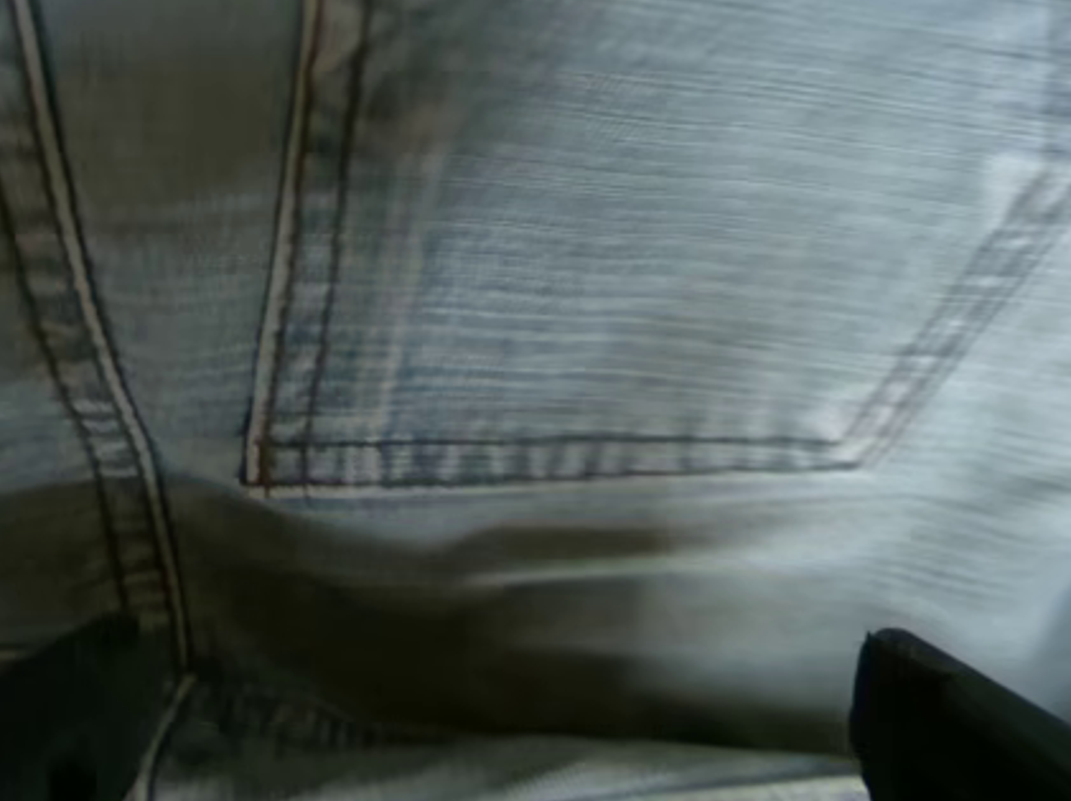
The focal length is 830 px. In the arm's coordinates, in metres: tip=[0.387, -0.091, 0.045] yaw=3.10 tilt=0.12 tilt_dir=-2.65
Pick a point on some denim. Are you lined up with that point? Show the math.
Denim: pixel (535, 311)
Spot straight below the gripper: (470, 451)
Offset right in the image ≈ 0.010 m
Offset up in the image ≈ 0.024 m
Image right, in the arm's axes = (cos(yaw), sin(yaw)) = (cos(3.10), sin(3.10)) = (-0.999, 0.042)
Image up, in the arm's axes = (-sin(yaw), cos(yaw)) = (-0.042, -0.999)
Move = offset right · image right + offset up · image up = 0.010 · (-0.999, 0.042) + 0.024 · (-0.042, -0.999) = (-0.011, -0.024) m
Target = tip + move = (0.387, -0.091) + (-0.011, -0.024) = (0.376, -0.115) m
Distance to move = √((-0.011)² + (-0.024)²) = 0.026 m
Lined up (within 0.02 m)? 0.026 ≥ 0.02, so no
